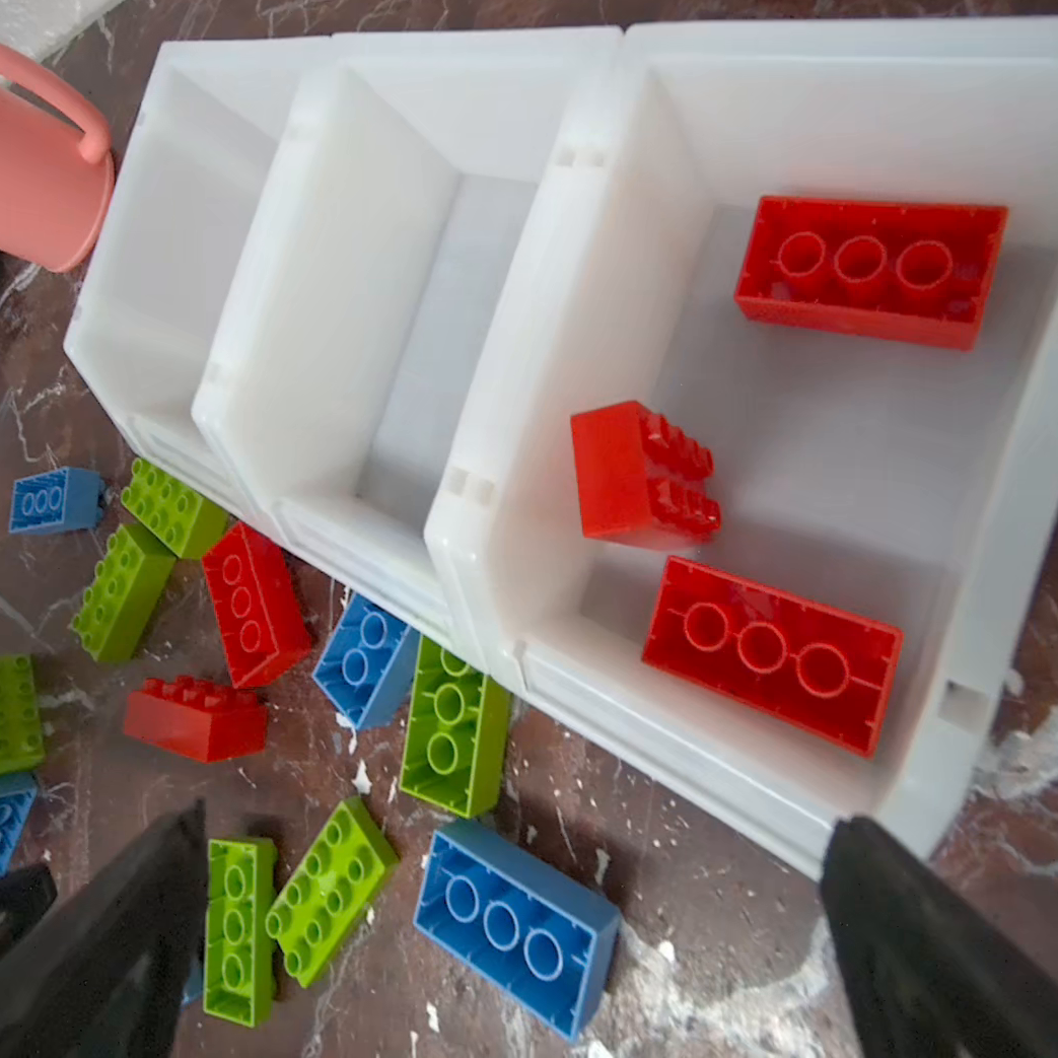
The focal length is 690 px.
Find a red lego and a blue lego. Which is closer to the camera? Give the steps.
Red lego: at (797, 658), depth ≈ 18.7 cm
Blue lego: at (500, 908), depth ≈ 22.7 cm
Compare the depths: 18.7 < 22.7
Closer: red lego
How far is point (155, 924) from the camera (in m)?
0.082
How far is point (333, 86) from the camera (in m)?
0.246
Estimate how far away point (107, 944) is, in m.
0.072
